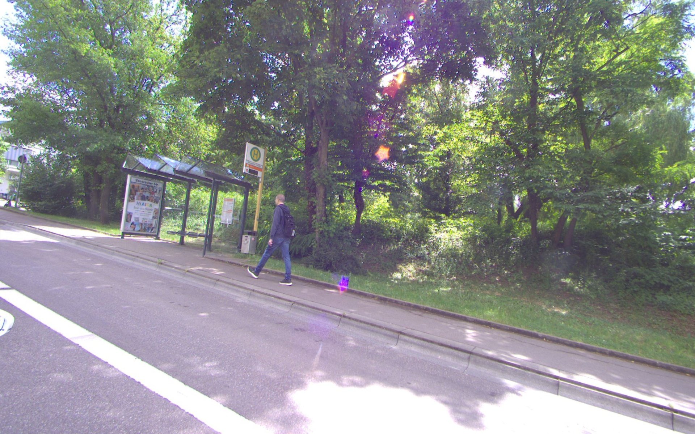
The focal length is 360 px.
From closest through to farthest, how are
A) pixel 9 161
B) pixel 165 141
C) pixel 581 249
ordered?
pixel 581 249 < pixel 165 141 < pixel 9 161

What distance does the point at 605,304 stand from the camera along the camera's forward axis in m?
9.33

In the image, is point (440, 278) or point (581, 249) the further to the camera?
point (581, 249)

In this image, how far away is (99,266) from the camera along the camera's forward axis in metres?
7.62

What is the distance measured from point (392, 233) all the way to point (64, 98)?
17.5 metres

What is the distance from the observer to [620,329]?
24.6 ft

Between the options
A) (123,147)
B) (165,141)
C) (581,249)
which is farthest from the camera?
(165,141)

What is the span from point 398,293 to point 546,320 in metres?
3.01

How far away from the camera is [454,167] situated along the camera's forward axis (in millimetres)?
20947

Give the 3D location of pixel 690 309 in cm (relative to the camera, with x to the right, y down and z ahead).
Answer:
(827, 193, 865)

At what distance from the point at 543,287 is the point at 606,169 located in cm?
388

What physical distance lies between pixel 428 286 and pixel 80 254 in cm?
925

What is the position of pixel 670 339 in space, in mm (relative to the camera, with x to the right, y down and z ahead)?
(6504, 2184, 7218)

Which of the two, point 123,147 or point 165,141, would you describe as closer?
point 123,147

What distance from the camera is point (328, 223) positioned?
11337 millimetres

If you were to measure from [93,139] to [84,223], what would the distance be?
437 cm

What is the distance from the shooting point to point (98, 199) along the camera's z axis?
21.1m

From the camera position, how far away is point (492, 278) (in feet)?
36.6

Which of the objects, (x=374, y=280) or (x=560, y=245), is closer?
(x=374, y=280)

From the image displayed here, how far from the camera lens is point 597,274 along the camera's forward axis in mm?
10839

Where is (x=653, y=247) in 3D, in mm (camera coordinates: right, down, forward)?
(8291, 551, 9721)

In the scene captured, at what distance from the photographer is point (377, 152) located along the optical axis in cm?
1385

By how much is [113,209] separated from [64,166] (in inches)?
139
